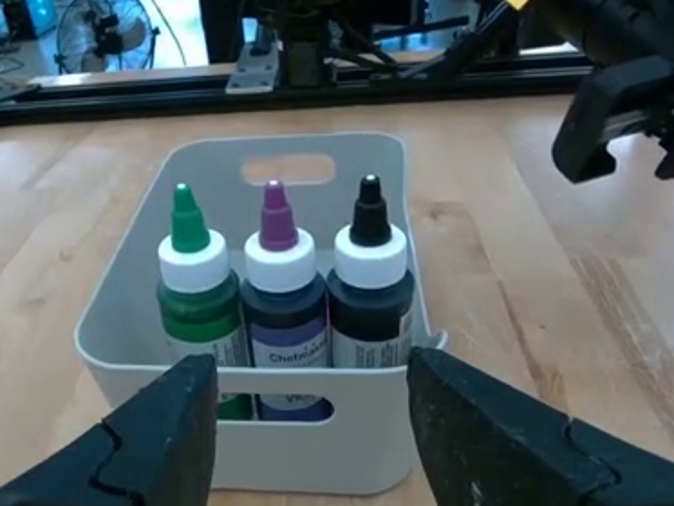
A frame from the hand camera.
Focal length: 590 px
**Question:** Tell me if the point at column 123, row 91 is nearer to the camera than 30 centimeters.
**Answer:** no

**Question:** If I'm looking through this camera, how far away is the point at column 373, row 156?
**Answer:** The point at column 373, row 156 sits about 34.5 centimeters away.

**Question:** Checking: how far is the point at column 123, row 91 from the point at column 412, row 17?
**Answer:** They're about 43.0 centimeters apart.

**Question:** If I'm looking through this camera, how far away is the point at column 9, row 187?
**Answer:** It's 49.3 centimeters away.

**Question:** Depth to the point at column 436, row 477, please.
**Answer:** I'd estimate 9.7 centimeters.

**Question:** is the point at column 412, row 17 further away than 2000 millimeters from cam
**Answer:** no

